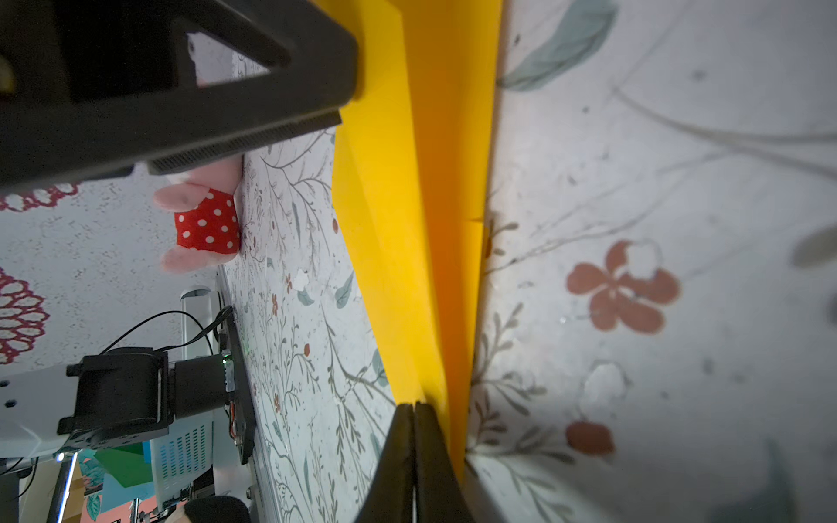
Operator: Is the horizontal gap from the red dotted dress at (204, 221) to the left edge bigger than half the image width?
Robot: no
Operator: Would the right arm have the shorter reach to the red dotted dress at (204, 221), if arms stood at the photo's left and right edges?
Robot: no
